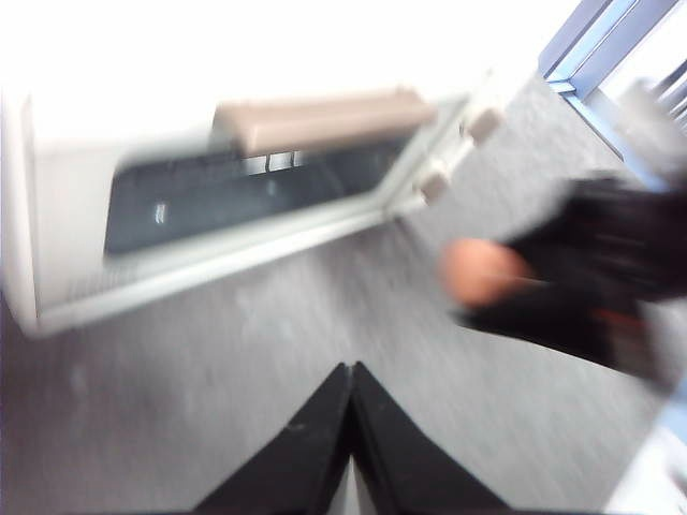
Side offset from my fingertips to the oven @ (64, 215) in mm? A rough figure will do. Say it as you would aloud.
Answer:
one hundred thirty-two millimetres left
In gripper-forward terms, how far away is the oven @ (64, 215) from the tips in mm? A rough figure will do. Say it as you would aloud.
Answer:
one hundred eleven millimetres
Which way, up or down in the wrist camera picture, should the jaws move so they point straight at the oven @ (64, 215)?
Answer:
up
